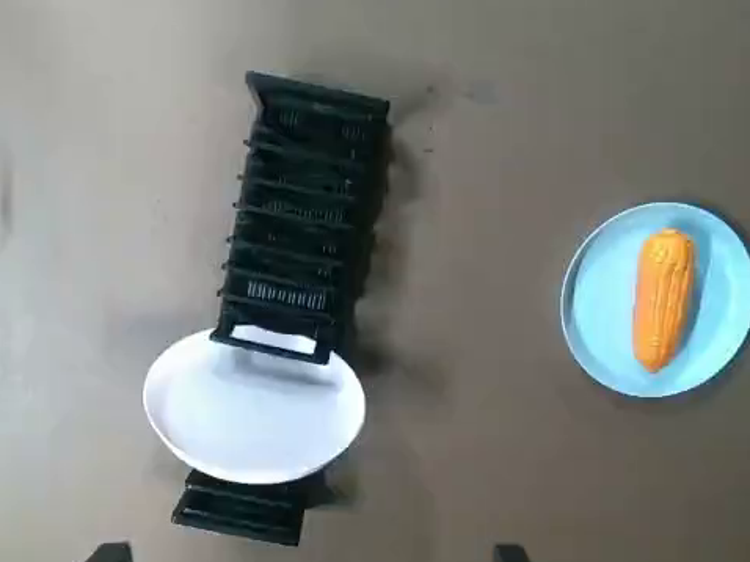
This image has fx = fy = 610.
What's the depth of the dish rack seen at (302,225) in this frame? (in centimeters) 54.7 centimeters
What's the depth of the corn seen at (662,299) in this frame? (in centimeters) 54.9 centimeters
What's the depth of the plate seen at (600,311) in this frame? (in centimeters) 58.9 centimeters
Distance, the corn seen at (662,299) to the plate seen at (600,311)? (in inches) 2.3 inches
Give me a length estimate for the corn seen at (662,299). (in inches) 5.2 inches
